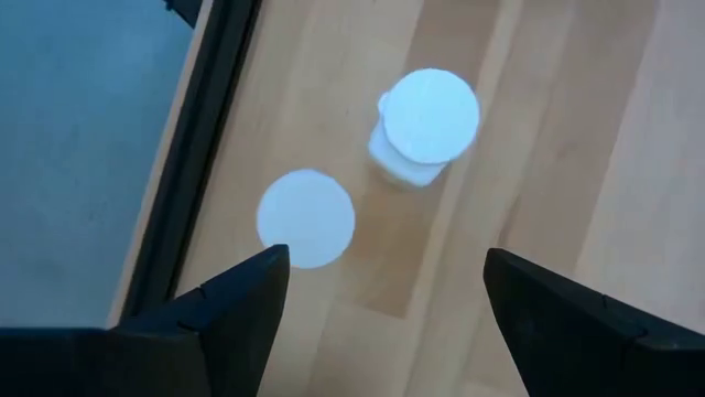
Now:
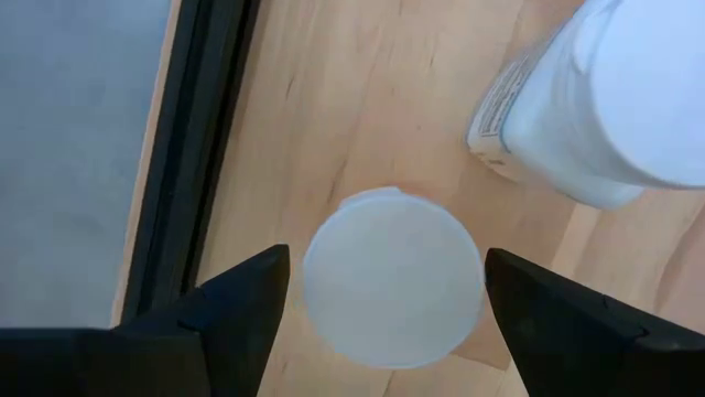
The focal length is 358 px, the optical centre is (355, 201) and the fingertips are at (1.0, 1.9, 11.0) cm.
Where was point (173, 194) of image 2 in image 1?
[173, 204]
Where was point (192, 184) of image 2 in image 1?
[186, 197]
